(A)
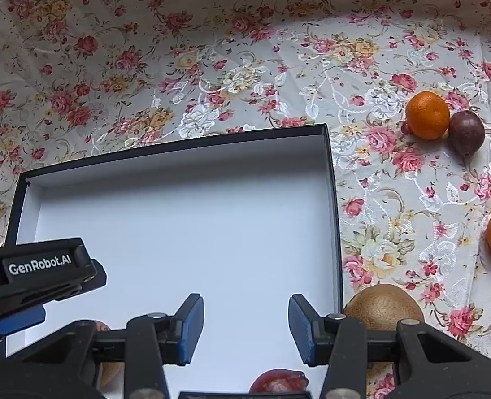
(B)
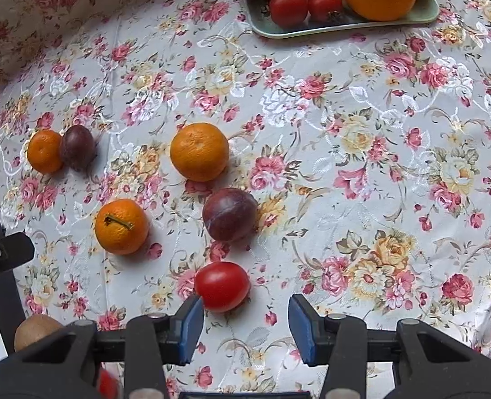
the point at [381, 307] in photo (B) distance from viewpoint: 203 mm
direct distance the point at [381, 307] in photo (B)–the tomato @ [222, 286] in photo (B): 107 mm
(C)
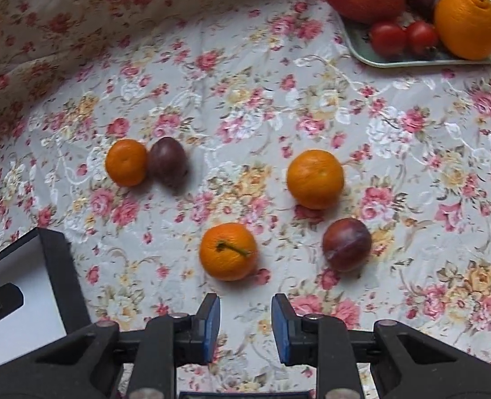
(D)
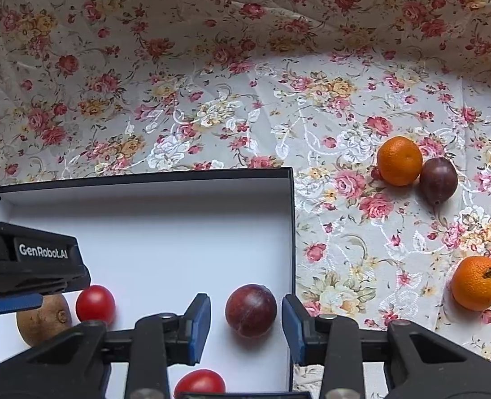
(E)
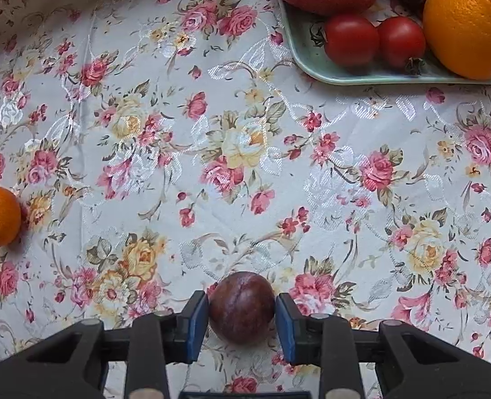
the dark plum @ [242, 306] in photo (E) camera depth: 131 mm
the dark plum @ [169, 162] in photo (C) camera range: 256 mm
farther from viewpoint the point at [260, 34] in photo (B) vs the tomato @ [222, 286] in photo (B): the point at [260, 34] in photo (B)
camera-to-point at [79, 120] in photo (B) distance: 290 mm
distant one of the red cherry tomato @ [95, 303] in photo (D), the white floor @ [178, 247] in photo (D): the white floor
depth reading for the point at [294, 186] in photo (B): 235 mm
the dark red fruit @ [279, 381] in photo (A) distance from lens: 194 mm
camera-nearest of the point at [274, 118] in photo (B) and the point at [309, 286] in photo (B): the point at [309, 286] in photo (B)
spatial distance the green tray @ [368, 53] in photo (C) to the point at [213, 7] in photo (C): 169 mm
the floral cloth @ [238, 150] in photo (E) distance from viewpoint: 187 mm
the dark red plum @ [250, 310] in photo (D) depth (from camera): 208 mm
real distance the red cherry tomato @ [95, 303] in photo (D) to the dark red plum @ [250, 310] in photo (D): 120 mm
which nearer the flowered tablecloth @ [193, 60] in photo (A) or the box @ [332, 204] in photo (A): the box
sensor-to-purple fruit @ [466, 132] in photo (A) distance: 223 mm
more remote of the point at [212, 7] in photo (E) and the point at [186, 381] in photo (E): the point at [212, 7] in photo (E)
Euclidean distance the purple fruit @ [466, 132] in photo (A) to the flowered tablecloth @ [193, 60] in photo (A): 294 mm
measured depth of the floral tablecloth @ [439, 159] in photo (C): 233 mm
